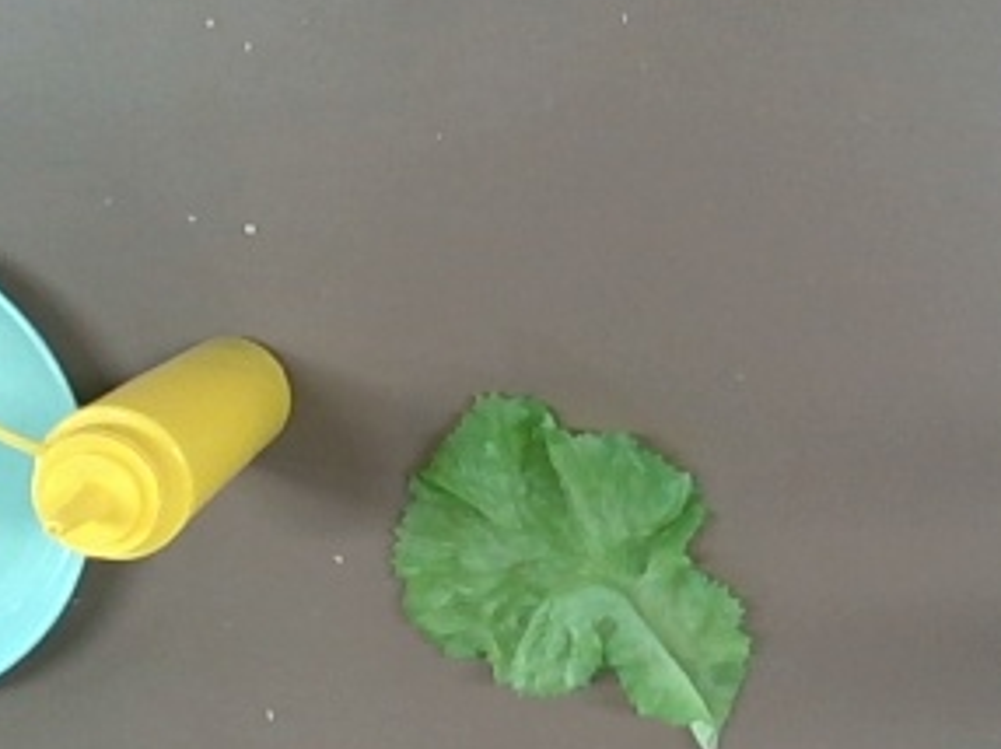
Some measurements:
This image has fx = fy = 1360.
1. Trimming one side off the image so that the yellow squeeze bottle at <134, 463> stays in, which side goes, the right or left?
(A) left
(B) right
(B)
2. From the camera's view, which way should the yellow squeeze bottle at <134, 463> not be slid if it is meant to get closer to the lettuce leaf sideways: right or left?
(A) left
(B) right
(A)
